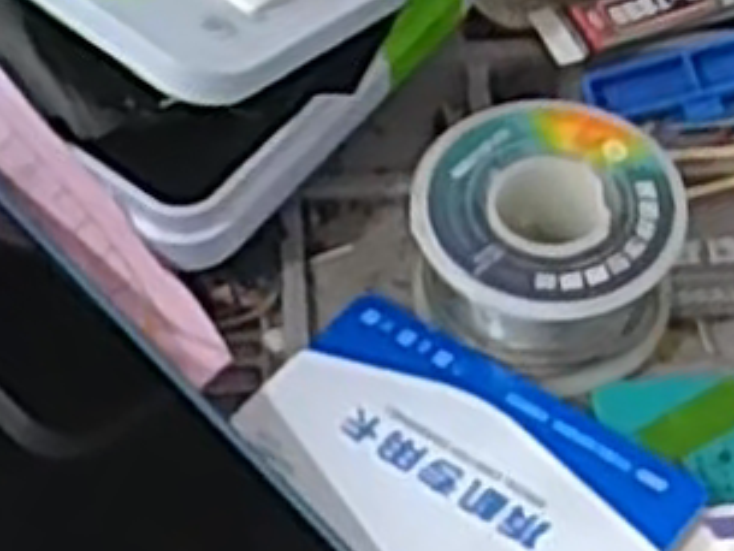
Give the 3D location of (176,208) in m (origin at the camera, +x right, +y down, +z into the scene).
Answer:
(-0.037, -0.013, 0.332)

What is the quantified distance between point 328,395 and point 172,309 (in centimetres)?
3.6

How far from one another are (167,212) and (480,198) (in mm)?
62

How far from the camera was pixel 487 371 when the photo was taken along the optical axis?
13.36 inches

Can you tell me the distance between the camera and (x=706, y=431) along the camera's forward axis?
1.086 feet

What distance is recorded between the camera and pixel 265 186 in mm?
340

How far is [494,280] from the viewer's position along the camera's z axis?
0.325 metres

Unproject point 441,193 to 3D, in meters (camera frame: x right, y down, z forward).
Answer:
(0.015, -0.016, 0.337)

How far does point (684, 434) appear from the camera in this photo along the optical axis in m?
0.332

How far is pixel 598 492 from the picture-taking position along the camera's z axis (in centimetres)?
31.8

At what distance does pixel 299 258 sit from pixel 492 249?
0.172 ft

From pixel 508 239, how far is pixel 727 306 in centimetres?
5.9

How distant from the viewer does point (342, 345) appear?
347mm

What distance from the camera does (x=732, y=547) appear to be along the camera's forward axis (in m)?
0.313

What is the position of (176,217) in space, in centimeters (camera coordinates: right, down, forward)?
(-3.7, -1.1, 33.2)

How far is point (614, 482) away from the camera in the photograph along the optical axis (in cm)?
31.9

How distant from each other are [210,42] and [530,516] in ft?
0.347

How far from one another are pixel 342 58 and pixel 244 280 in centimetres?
5.1
